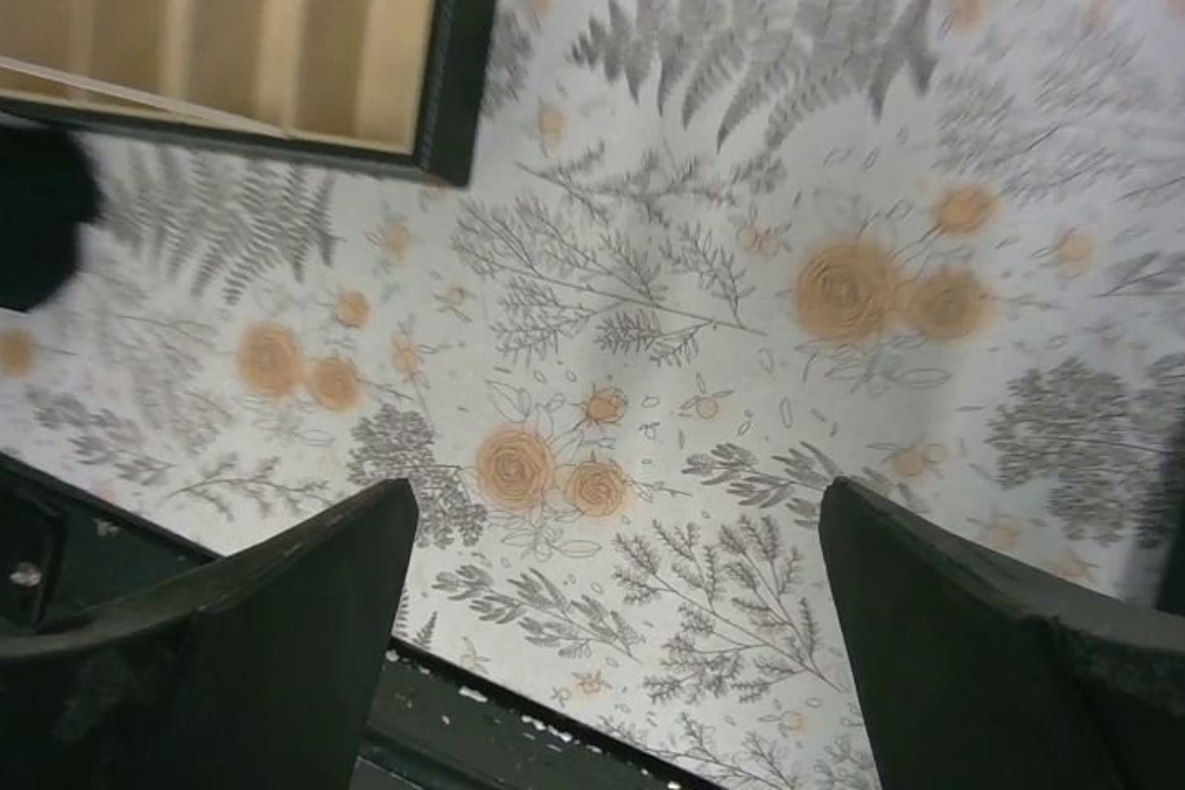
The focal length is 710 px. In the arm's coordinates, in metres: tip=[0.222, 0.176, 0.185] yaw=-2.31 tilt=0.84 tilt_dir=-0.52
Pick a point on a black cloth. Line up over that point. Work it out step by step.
Black cloth: at (7, 196)
Where the gripper would land: (715, 420)
Gap right in the picture: about -0.356 m
Gap up in the picture: about 0.116 m
Picture right, in the arm's axes = (cos(yaw), sin(yaw)) = (cos(-2.31), sin(-2.31)) = (-0.674, -0.739)
Picture up, in the arm's axes = (-sin(yaw), cos(yaw)) = (0.739, -0.674)
Move = gap right * picture right + gap up * picture up = -0.356 * (-0.674, -0.739) + 0.116 * (0.739, -0.674) = (0.326, 0.185) m
New position = tip + move = (0.222, 0.176) + (0.326, 0.185) = (0.548, 0.361) m
Length of the move = sqrt(0.326^2 + 0.185^2) = 0.375 m
Lined up before moving (within 0.02 m)? 0.375 >= 0.02, so no
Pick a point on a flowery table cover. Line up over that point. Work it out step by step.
Flowery table cover: at (859, 237)
Where the gripper would land: (715, 420)
Gap right in the picture: about 0.062 m
Gap up in the picture: about 0.078 m
Picture right, in the arm's axes = (cos(yaw), sin(yaw)) = (cos(-2.31), sin(-2.31)) = (-0.674, -0.739)
Picture up, in the arm's axes = (-sin(yaw), cos(yaw)) = (0.739, -0.674)
Move = gap right * picture right + gap up * picture up = 0.062 * (-0.674, -0.739) + 0.078 * (0.739, -0.674) = (0.016, -0.098) m
New position = tip + move = (0.222, 0.176) + (0.016, -0.098) = (0.238, 0.078) m
Length of the move = sqrt(0.016^2 + (-0.098)^2) = 0.099 m
Lined up before moving (within 0.02 m)? 0.099 >= 0.02, so no
